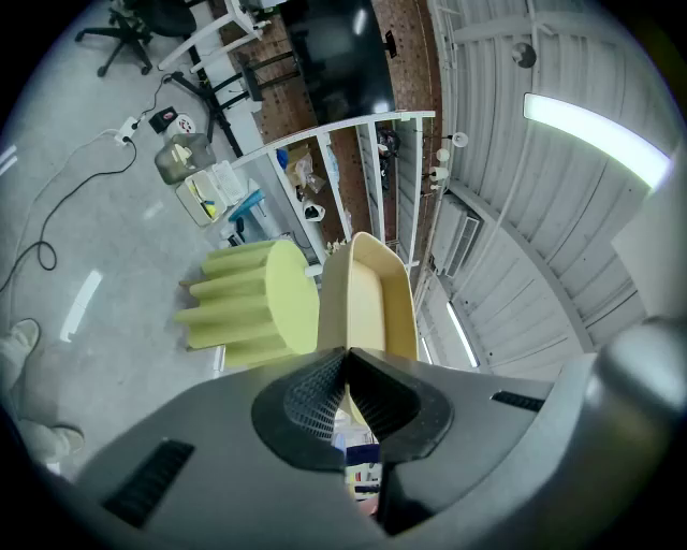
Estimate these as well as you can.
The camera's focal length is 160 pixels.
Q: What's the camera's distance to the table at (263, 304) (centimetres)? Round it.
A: About 58 centimetres.
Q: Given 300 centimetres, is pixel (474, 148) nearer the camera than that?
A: yes
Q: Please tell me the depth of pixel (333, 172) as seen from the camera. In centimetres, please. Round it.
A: Roughly 138 centimetres from the viewpoint.
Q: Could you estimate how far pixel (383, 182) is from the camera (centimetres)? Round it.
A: It's about 159 centimetres away.
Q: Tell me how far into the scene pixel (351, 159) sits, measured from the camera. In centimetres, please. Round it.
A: The depth is 191 centimetres.
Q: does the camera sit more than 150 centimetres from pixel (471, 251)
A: yes
